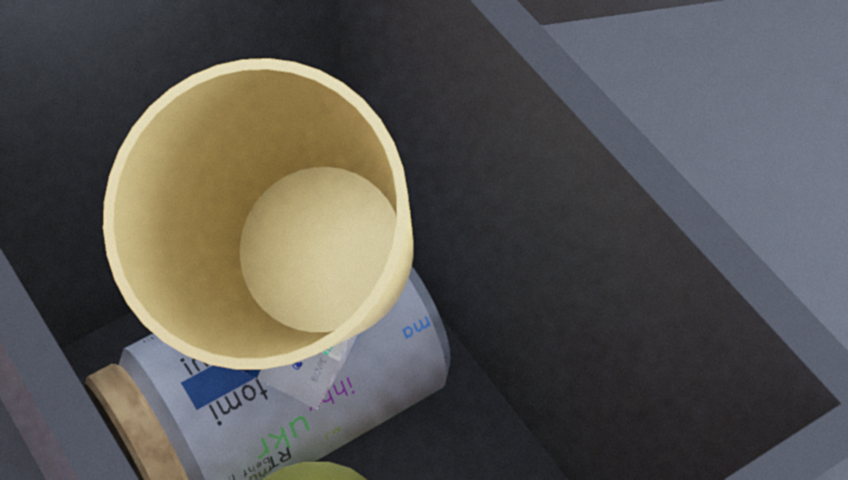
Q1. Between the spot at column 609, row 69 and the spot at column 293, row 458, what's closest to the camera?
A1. the spot at column 293, row 458

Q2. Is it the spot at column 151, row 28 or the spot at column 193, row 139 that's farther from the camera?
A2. the spot at column 151, row 28

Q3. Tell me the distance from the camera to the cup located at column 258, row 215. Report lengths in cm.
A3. approximately 51.5 centimeters

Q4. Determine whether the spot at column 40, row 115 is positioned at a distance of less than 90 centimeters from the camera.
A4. yes

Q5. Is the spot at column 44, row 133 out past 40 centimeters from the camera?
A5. yes

